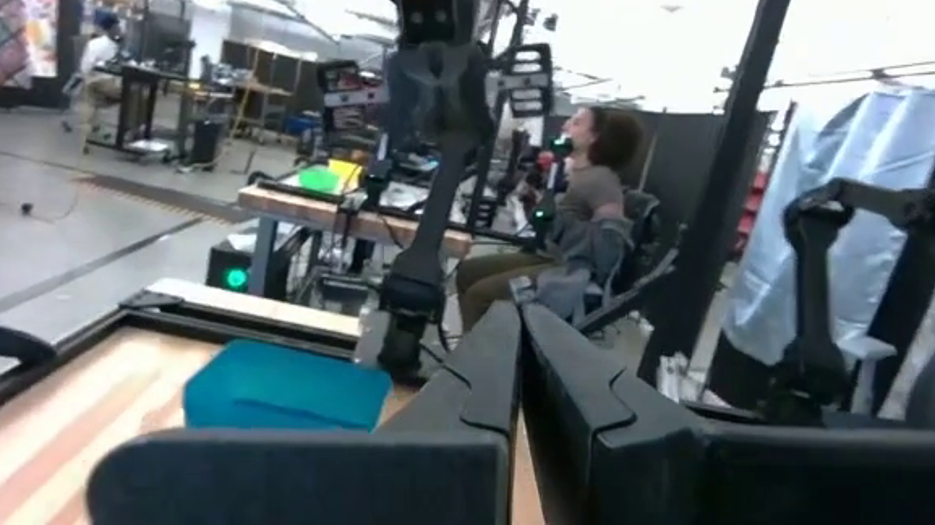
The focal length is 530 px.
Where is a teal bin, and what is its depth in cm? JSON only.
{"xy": [268, 386], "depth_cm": 59.0}
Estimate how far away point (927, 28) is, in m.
2.795
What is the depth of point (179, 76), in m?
5.274
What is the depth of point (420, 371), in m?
0.723
